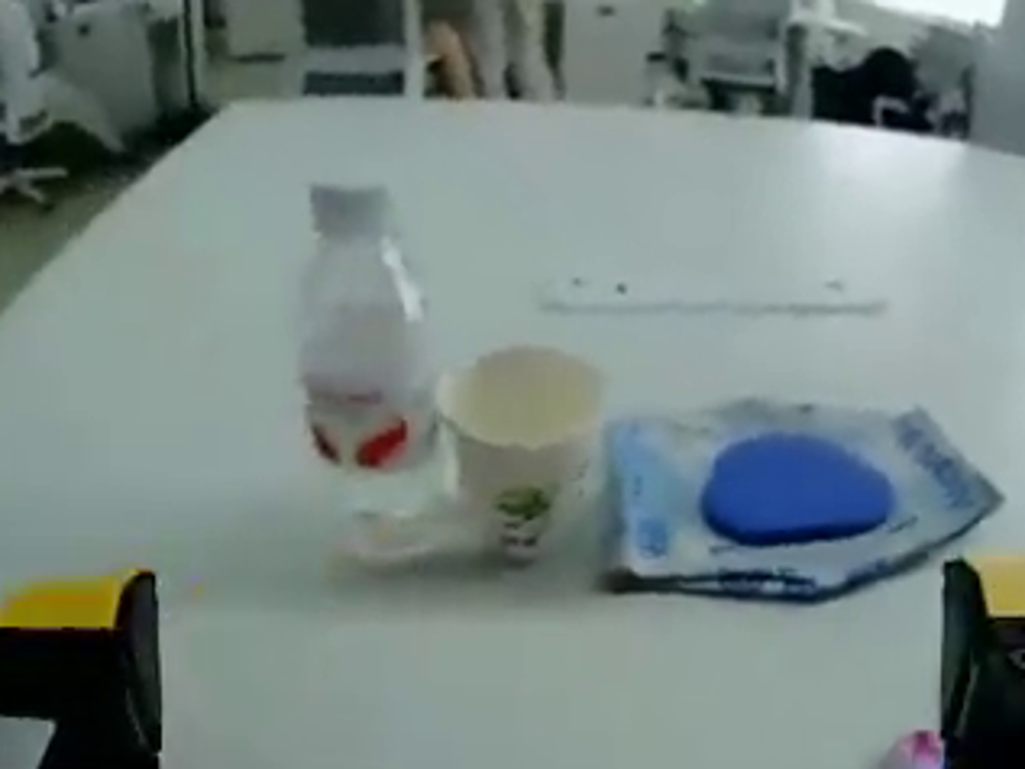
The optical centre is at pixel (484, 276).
In the camera's frame, with x right, y down, z forward, what is the (x, y, z) position of the blue tissue pack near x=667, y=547 in m? -> (0.066, 0.124, 0.302)
Report the vector from the camera to the paper cup as three numbers in m, with axes x right, y down, z forward. -> (-0.003, 0.053, 0.289)
in camera coordinates (x right, y down, z forward), what is the position of the blue disc? use m. -> (0.132, 0.107, 0.330)
